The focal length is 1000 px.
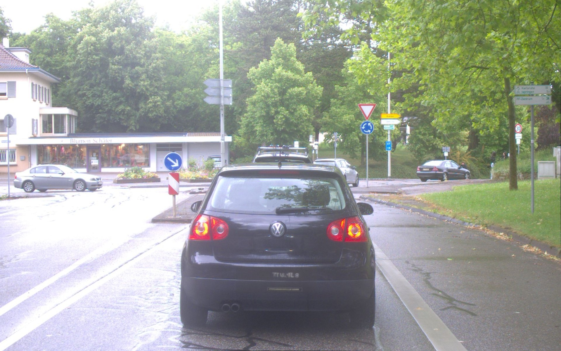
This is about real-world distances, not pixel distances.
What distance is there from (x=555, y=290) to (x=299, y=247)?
5.05m

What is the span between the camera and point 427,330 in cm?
902

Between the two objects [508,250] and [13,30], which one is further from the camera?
[13,30]

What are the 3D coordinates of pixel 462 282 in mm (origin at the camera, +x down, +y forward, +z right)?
(1395, 12679, 2334)

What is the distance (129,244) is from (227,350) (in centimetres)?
958

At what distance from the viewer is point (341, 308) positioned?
819cm

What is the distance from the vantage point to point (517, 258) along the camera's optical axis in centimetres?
1590

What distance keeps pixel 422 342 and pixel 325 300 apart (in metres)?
0.99

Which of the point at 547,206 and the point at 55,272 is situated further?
the point at 547,206

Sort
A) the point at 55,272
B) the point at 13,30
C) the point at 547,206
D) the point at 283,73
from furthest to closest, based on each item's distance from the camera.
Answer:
the point at 283,73
the point at 13,30
the point at 547,206
the point at 55,272

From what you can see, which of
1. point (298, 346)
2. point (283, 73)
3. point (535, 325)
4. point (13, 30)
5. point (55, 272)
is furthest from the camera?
point (283, 73)

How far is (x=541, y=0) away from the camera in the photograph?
23837 mm

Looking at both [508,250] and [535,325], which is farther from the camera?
[508,250]

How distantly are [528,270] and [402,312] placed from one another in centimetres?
466

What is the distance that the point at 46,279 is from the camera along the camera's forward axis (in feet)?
40.8

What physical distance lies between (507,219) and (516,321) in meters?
12.4

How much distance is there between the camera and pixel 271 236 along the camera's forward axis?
27.0ft

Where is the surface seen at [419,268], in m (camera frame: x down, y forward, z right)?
(1.33, 13.91, 1.96)

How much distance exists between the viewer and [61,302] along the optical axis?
10610mm

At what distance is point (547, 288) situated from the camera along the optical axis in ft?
40.2

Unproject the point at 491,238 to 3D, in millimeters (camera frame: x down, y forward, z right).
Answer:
(1316, 19956, 4244)

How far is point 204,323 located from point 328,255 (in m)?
1.26

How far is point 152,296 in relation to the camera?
11.0 metres
